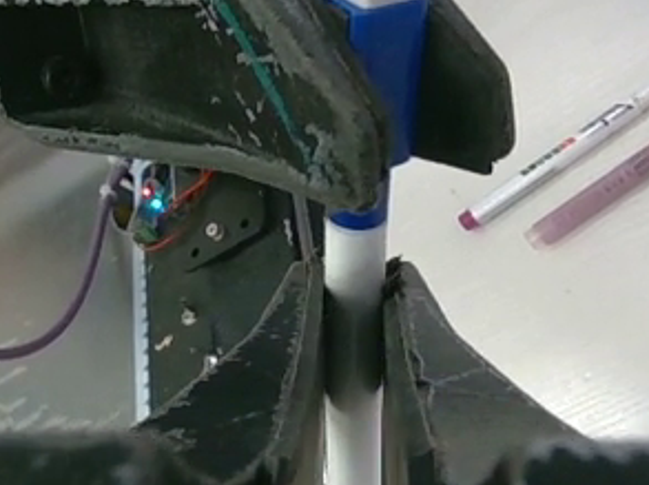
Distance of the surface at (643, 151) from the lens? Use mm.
371 mm
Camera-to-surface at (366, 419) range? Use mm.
131 mm
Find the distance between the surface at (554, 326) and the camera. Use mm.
378 mm
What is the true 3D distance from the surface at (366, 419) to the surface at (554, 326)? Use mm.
264 mm
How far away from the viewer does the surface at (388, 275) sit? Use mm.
133 mm
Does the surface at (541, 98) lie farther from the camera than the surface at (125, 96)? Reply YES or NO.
YES
